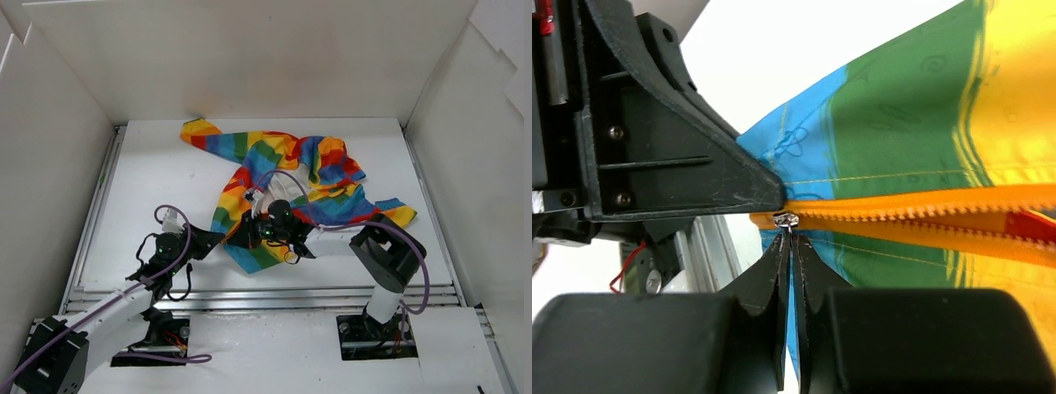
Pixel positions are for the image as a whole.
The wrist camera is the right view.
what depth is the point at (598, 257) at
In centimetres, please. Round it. 50 centimetres
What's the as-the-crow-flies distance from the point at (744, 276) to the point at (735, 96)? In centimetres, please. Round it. 30 centimetres
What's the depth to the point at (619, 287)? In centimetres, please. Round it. 39 centimetres
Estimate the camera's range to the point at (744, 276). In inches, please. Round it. 4 inches
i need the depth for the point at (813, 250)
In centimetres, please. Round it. 12 centimetres
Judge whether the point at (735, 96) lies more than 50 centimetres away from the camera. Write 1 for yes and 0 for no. 0
